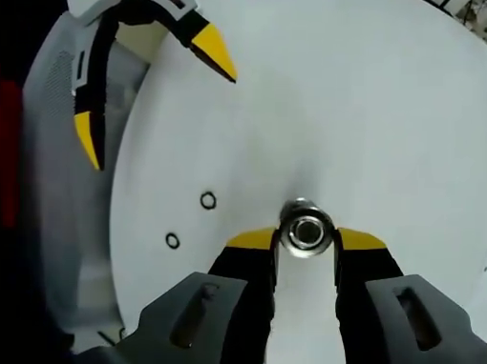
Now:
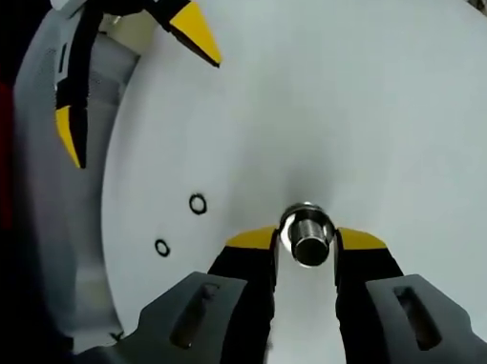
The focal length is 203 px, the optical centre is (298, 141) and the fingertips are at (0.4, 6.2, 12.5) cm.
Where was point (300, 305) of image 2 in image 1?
[299, 303]
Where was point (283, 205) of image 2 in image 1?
[282, 203]
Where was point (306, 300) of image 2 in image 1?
[305, 298]
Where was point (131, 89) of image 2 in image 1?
[142, 95]
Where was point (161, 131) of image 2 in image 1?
[173, 135]
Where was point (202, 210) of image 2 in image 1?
[212, 206]
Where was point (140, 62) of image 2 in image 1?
[151, 70]
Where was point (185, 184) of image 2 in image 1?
[194, 183]
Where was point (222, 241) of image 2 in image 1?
[224, 239]
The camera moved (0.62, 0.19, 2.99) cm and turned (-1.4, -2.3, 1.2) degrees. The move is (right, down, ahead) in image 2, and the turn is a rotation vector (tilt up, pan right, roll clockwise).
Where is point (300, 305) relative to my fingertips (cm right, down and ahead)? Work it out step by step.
In image 1: (299, 303)
Lens distortion: too large to triangulate
Estimated depth: about 13.9 cm
Right of the camera: about 0.2 cm
Down from the camera: about 14.8 cm
From the fingertips = (right, down, depth) - fingertips = (0.2, 14.8, 13.9) - (0.4, 6.2, 12.5) = (-0.2, 8.6, 1.4) cm
Between the fingers? no
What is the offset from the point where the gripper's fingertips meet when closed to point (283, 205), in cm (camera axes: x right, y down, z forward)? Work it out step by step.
In image 1: (282, 203)
Lens distortion: small
With the camera's turn undone = (282, 203) rotated by (1.4, 2.3, -1.2) degrees = (291, 198)
Parallax in x = 291 - 283 = 8 px, too small to triangulate
Estimated depth: about 15.5 cm
Right of the camera: about -1.2 cm
Down from the camera: about 5.1 cm
From the fingertips = (right, down, depth) - fingertips = (-1.2, 5.1, 15.5) - (0.4, 6.2, 12.5) = (-1.6, -1.1, 3.0) cm
Between the fingers? no
